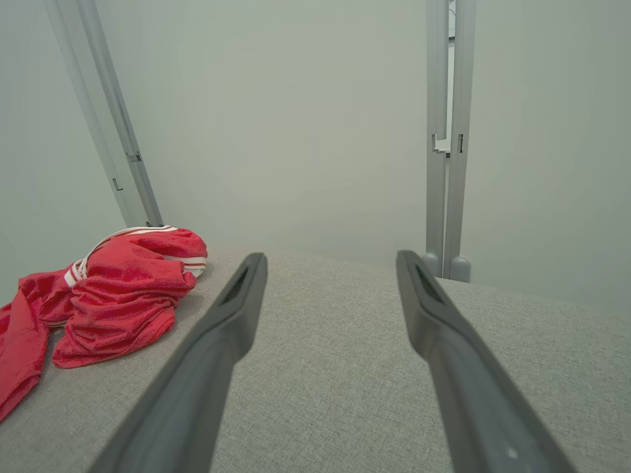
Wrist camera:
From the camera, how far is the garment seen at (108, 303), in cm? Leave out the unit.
35.0
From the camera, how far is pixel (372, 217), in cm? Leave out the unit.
78.5
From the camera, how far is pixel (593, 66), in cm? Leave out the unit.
47.6
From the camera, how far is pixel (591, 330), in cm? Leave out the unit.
30.3
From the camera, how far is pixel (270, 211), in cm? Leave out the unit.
94.9
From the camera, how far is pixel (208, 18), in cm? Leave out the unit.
80.2
